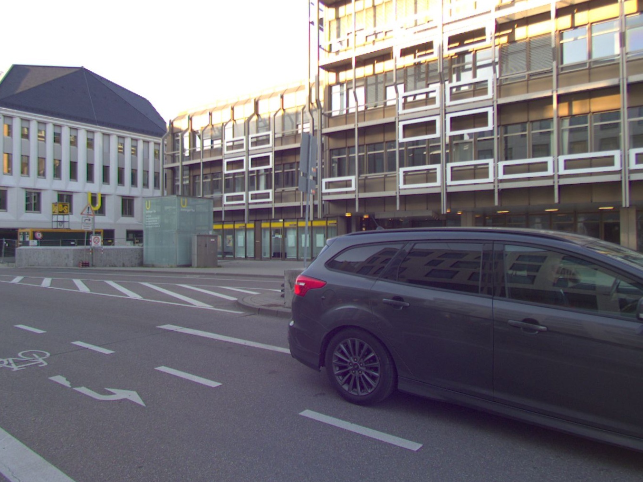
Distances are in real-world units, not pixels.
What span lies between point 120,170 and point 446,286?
170ft

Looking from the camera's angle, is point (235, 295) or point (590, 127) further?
point (590, 127)

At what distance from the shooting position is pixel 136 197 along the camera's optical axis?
4962 cm

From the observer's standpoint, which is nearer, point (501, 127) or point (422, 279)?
point (422, 279)

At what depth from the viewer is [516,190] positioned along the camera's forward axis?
24312 mm

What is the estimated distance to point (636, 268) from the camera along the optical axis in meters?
3.14

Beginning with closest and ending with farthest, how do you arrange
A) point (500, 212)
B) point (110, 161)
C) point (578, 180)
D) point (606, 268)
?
point (606, 268), point (578, 180), point (500, 212), point (110, 161)

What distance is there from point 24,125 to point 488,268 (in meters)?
47.7

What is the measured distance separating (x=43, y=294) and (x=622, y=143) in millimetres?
26052

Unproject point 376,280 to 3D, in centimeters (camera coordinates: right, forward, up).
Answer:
(45, 405, -32)

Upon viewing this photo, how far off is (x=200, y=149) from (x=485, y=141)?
2176 cm

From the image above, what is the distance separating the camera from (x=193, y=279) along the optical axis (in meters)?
19.0

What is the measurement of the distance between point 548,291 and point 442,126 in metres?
22.2

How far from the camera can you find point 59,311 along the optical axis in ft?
29.2

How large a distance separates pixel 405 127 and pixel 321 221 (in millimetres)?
9503

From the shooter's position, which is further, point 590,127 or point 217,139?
point 217,139

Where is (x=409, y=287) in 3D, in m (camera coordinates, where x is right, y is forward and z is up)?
(0.69, 3.87, -0.35)

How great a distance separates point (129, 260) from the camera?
28054 mm

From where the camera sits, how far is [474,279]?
354 cm

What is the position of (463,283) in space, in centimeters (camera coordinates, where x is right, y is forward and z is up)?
(104, 367, -30)

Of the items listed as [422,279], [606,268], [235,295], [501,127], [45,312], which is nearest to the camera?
[606,268]

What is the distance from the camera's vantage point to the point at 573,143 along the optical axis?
92.3 feet

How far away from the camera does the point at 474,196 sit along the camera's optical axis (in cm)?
2537
